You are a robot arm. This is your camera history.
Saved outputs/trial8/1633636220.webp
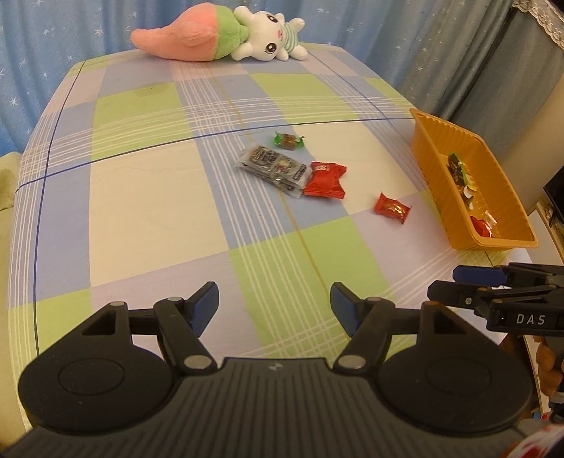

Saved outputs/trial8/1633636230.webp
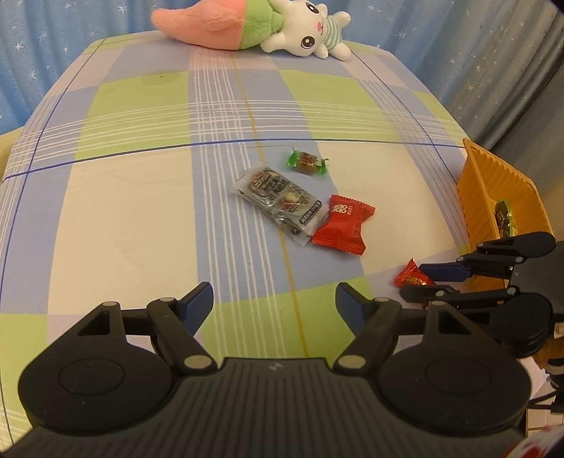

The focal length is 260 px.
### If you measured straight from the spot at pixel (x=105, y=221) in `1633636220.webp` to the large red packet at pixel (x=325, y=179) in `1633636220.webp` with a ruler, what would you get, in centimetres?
25.5

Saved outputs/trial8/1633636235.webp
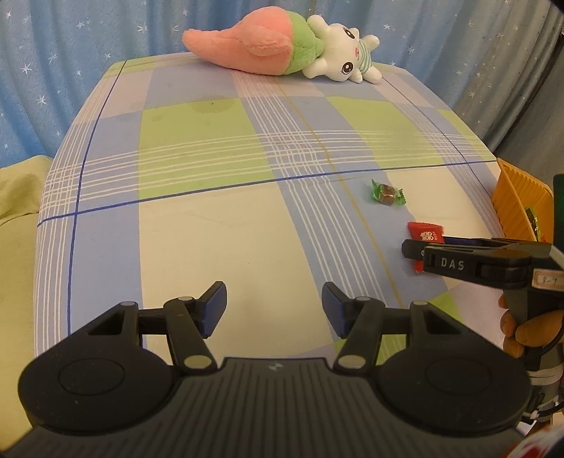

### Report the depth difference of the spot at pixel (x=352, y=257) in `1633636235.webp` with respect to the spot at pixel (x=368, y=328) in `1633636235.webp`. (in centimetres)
16.6

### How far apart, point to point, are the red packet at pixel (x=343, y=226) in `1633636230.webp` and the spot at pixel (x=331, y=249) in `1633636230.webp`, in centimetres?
2.6

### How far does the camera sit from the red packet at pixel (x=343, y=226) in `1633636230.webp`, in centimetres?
22.7

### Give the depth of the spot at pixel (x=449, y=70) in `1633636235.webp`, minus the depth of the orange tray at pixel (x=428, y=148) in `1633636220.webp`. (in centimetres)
34.1

